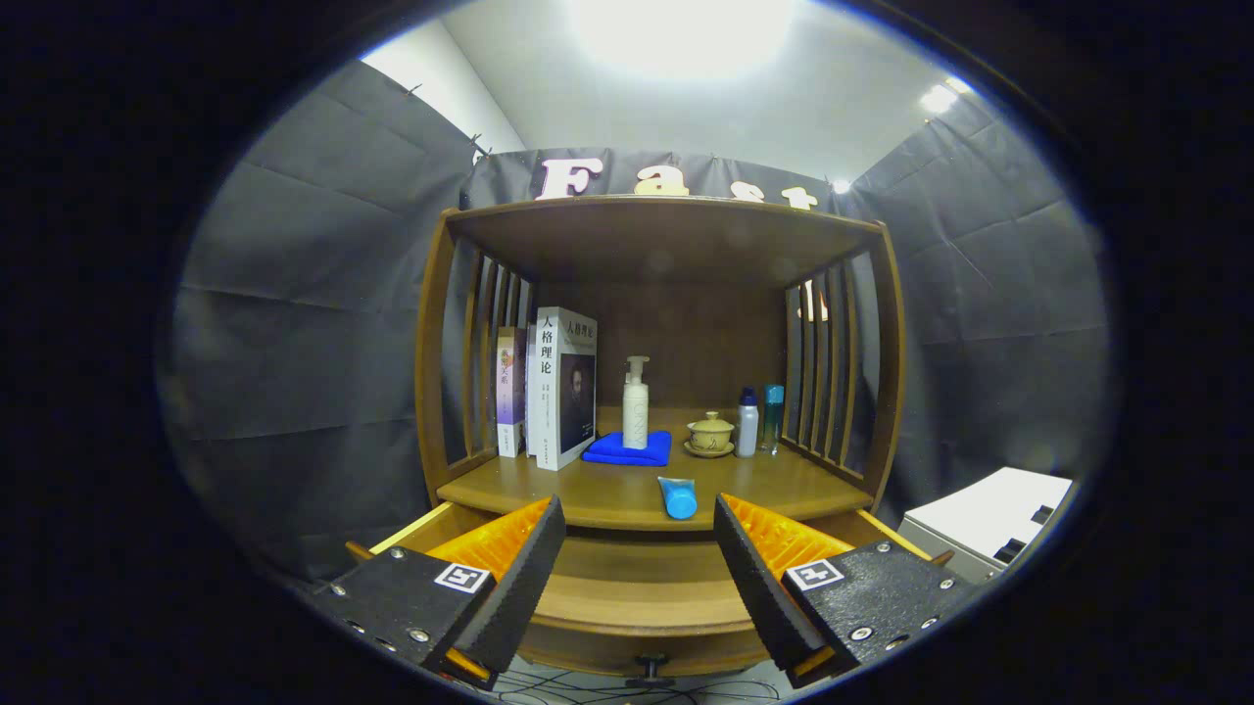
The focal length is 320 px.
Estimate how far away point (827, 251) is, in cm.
38.3
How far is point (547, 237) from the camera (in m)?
0.402
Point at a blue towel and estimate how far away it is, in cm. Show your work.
Position in the image: (607, 451)
Edge pixels: (588, 448), (670, 448)
Span in the image = 670 - 588 = 82 px
Physical span ≈ 13.9 cm
Distance = focal length × physical span / span in the image = 320 × 13.9 / 82 = 54.2 cm
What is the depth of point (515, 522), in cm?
11.6
